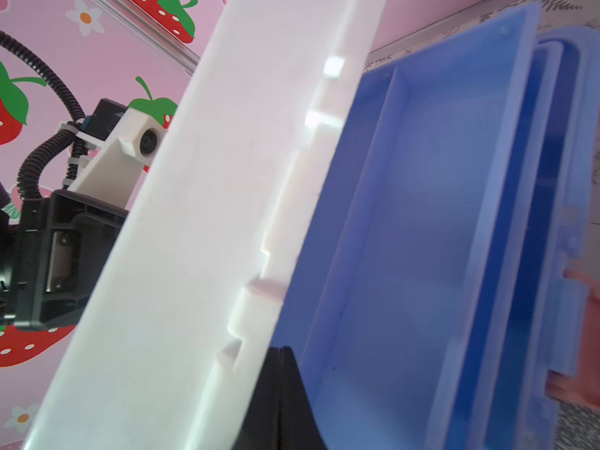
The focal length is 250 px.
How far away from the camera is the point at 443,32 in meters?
0.28

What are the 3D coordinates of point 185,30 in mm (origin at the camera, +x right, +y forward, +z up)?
(-251, 521, 397)

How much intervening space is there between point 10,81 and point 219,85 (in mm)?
676

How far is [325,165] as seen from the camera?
0.234 ft

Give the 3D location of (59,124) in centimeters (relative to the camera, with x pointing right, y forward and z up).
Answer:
(-50.2, 48.0, 19.6)

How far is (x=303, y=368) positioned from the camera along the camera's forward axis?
7.96 inches

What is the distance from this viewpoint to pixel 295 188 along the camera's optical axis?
0.07 metres

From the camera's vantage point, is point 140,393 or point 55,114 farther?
point 55,114

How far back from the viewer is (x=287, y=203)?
2.73 inches

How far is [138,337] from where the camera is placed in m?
0.06

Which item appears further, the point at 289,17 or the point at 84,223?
the point at 84,223

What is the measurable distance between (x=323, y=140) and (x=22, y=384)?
2.721ft

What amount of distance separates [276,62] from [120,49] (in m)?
0.68

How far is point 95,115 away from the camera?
0.572ft

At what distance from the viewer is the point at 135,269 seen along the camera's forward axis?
0.200 feet

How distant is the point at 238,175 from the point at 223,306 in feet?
0.11

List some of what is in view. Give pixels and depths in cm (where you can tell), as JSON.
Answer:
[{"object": "lid", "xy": [197, 233], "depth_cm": 6.5}, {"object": "blue tray", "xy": [410, 233]}]
